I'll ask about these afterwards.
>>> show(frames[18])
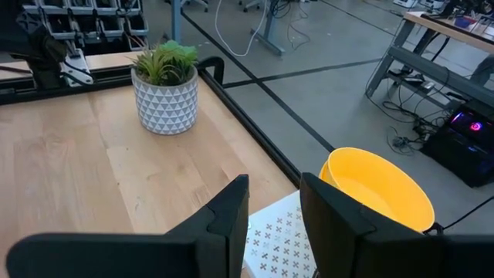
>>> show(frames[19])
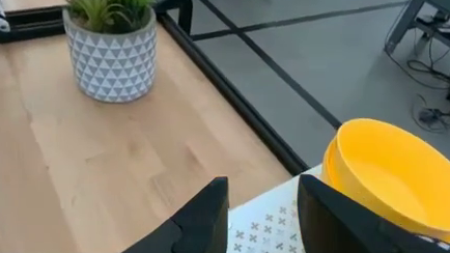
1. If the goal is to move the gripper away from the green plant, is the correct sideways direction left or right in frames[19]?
right
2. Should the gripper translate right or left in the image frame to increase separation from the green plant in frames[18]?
right
